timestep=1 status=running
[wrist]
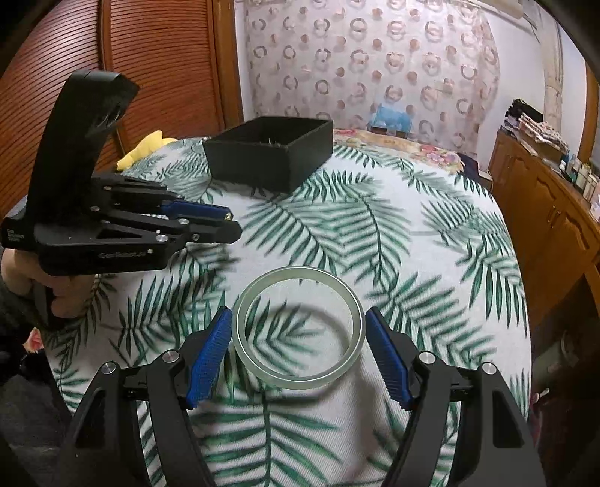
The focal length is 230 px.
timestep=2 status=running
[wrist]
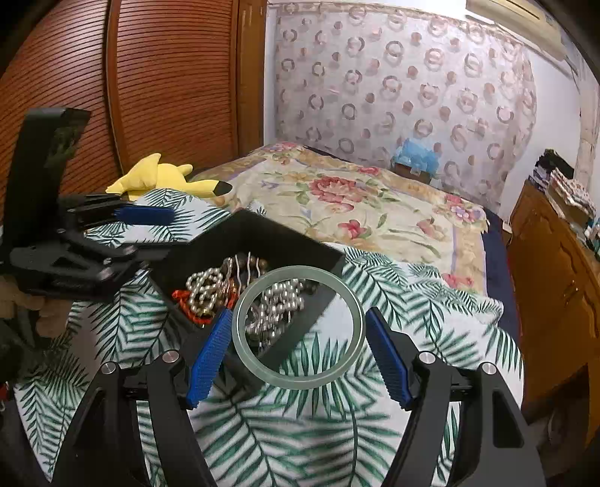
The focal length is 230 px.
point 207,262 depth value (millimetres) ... 229
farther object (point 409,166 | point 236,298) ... point 409,166
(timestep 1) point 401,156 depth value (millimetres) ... 1035
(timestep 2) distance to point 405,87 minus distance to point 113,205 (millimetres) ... 1151
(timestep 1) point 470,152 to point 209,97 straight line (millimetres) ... 2060
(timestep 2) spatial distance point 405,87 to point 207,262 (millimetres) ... 1912
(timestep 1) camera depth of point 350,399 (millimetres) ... 107
